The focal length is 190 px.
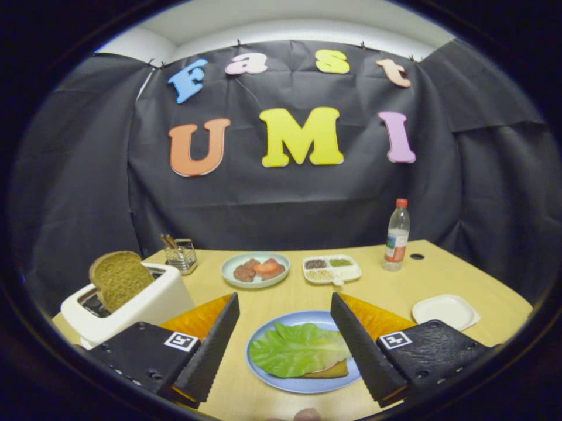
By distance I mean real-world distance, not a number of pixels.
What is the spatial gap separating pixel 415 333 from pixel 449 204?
109.3 centimetres

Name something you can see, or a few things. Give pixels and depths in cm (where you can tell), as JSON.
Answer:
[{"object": "green lettuce leaf", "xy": [297, 348], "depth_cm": 21.1}, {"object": "blue plate", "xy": [273, 376]}, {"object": "white toaster", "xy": [144, 307]}, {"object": "red cap", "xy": [401, 203], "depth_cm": 43.3}, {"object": "wooden table", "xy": [437, 280], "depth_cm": 34.4}, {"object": "white square tray", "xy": [445, 310]}]

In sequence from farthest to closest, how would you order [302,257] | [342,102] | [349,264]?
[342,102]
[302,257]
[349,264]

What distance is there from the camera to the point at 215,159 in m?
0.786

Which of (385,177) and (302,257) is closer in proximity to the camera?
(302,257)

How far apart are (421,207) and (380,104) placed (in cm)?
63.6

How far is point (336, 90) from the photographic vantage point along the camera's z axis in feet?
2.349

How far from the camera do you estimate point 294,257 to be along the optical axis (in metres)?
0.662

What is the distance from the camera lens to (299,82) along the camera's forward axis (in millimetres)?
718

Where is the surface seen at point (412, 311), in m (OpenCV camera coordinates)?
(0.259, 0.232, 0.250)

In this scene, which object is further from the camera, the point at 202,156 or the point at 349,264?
the point at 202,156

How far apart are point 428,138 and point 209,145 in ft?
3.623

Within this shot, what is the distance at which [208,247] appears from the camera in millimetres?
829

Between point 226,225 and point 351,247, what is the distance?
1.912 ft

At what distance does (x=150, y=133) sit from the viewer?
28.74 inches

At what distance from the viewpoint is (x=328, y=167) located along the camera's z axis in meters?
0.783

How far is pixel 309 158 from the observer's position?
784mm

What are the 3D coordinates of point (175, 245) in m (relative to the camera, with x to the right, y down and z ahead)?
(-0.310, 0.113, 0.479)
